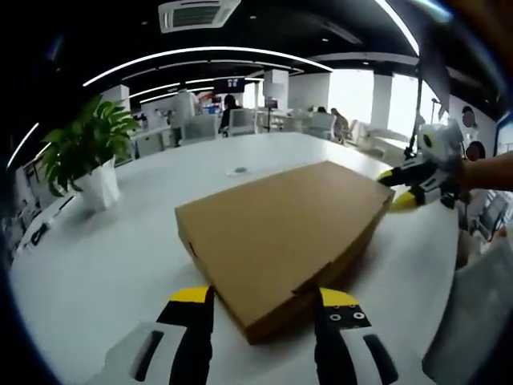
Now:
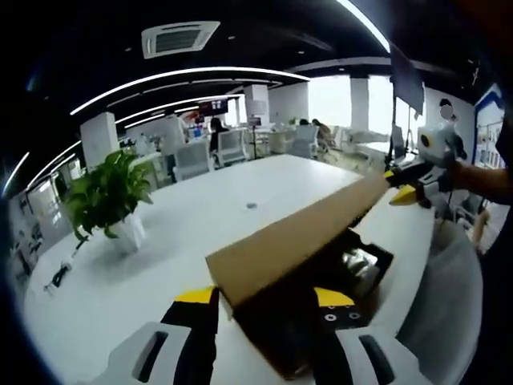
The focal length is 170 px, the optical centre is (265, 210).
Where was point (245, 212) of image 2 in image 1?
[232, 177]
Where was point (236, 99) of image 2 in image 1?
[256, 83]
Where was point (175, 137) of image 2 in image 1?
[184, 110]
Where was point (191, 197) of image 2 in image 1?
[180, 161]
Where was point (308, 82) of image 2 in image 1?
[330, 73]
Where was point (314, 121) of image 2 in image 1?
[333, 110]
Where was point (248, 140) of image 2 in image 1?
[263, 124]
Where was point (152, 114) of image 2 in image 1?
[168, 91]
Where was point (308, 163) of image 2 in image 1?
[316, 140]
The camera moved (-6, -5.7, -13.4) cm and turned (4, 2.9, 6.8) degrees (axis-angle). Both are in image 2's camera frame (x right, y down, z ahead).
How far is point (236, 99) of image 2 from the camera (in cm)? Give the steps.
In image 1: (256, 83)
Lens distortion: too large to triangulate
Estimated depth: about 528.1 cm
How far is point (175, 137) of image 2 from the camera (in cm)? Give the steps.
In image 1: (184, 110)
Lens distortion: too large to triangulate
Estimated depth: about 213.7 cm
